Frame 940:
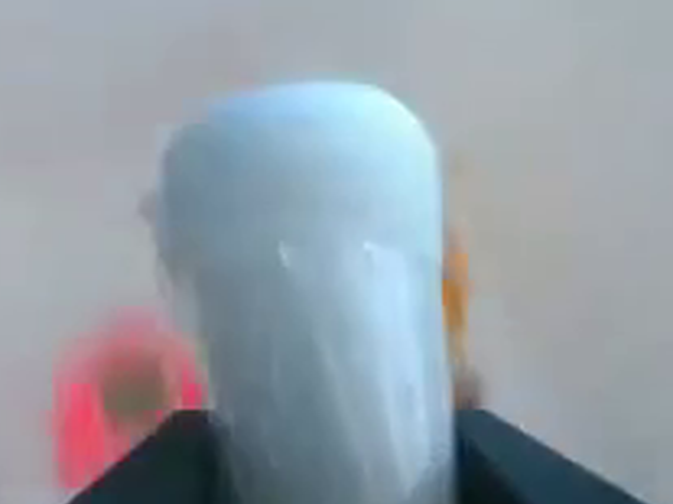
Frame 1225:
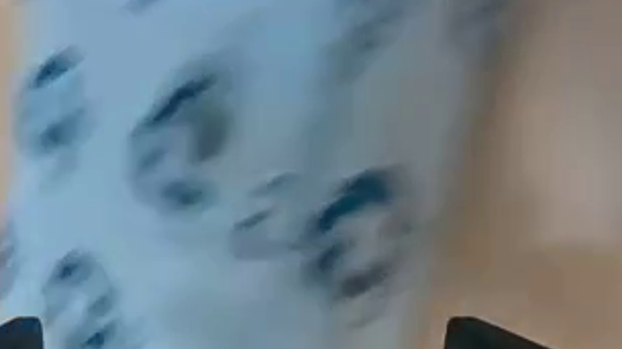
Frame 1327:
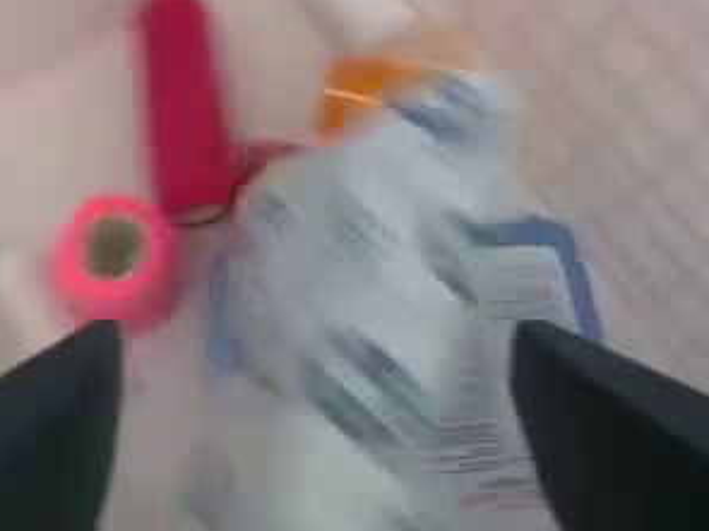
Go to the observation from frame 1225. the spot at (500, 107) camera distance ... 14.8 centimetres.
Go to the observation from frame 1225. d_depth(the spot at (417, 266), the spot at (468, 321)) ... 5.1 centimetres.
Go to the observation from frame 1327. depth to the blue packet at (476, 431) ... 30.5 centimetres.
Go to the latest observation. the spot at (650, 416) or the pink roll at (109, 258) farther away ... The pink roll at (109, 258).
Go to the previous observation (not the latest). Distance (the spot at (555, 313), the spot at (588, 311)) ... 0.6 centimetres.
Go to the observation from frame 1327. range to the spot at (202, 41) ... 36.2 centimetres.
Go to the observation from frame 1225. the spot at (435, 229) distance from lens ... 15.5 centimetres.
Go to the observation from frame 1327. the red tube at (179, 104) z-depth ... 34.6 centimetres.
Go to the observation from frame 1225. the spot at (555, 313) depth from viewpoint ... 14.5 centimetres.
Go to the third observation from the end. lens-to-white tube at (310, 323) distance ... 9.4 centimetres.
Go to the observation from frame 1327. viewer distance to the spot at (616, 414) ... 8.5 centimetres.
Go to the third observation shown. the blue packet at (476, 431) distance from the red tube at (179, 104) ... 18.9 centimetres.
